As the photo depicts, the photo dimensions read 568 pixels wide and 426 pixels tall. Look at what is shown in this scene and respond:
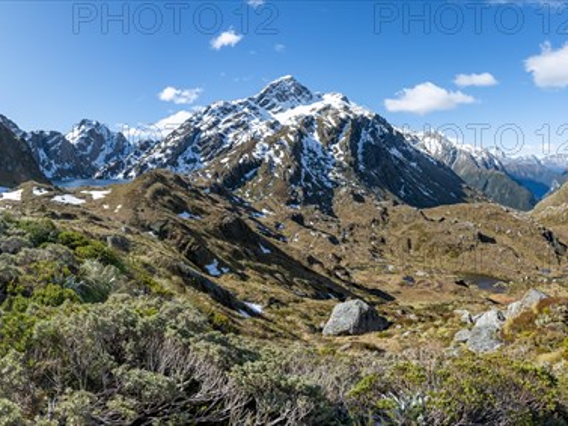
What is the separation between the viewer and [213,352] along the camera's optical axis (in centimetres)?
663

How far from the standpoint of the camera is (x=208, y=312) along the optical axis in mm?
23709

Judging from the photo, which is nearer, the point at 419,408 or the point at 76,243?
the point at 419,408

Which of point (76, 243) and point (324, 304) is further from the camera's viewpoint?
point (324, 304)

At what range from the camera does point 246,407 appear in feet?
20.8

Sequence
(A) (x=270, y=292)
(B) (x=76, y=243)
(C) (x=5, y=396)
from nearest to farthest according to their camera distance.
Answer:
(C) (x=5, y=396) → (B) (x=76, y=243) → (A) (x=270, y=292)

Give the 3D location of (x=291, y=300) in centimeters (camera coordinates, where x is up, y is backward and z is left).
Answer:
(-1240, -6639, -82)

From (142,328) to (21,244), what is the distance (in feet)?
30.1

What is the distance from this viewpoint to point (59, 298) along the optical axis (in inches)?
411

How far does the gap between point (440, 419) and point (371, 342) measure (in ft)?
96.4

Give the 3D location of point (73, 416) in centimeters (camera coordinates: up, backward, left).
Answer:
(-224, -483, 232)

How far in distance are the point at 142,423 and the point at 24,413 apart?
1.38 m

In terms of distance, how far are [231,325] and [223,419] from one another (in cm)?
1909

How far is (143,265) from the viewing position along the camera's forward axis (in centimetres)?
3267

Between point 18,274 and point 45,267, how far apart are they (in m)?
1.00

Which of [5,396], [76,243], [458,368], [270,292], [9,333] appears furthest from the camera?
[270,292]

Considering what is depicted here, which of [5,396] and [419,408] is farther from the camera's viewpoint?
[419,408]

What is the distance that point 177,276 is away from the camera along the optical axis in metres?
38.3

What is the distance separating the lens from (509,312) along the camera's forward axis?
29238mm

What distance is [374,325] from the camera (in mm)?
45716

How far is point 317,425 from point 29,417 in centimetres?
366

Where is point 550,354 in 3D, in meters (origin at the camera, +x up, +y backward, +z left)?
(-5.24, -18.65, -9.69)

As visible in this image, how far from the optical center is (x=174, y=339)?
681 cm
